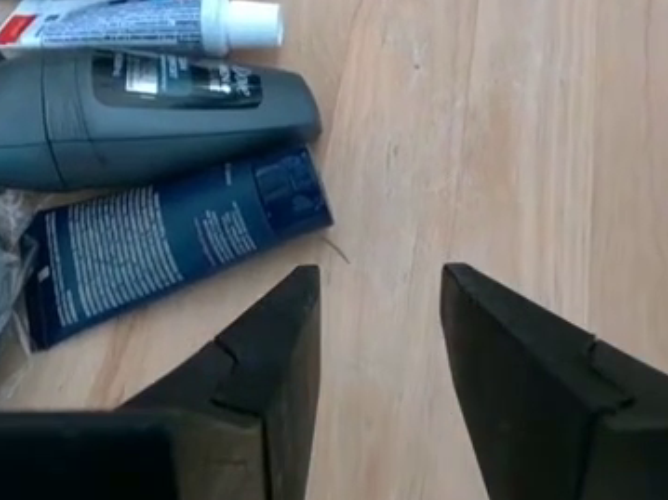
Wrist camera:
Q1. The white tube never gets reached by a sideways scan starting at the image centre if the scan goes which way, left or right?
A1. right

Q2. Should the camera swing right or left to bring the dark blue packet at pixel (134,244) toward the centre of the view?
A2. left

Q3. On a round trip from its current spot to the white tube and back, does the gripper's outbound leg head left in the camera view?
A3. yes

